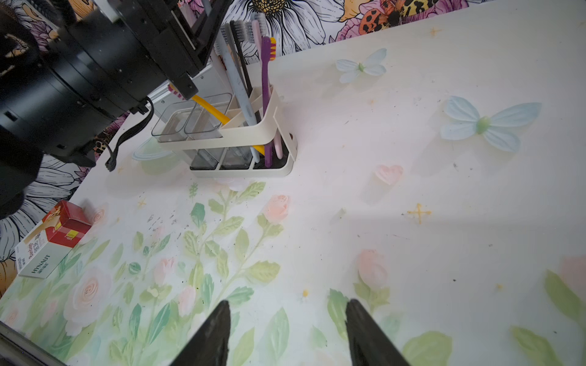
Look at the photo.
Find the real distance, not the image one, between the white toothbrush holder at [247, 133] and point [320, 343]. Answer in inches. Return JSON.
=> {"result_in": 10.4}
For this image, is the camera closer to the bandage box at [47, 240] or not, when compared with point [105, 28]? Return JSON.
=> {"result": false}
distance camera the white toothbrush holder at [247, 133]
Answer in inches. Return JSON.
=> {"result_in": 11.4}
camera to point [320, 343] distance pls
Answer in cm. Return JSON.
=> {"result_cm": 23.5}
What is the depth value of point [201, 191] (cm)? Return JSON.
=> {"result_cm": 41.1}
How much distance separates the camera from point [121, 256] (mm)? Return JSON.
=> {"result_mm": 402}
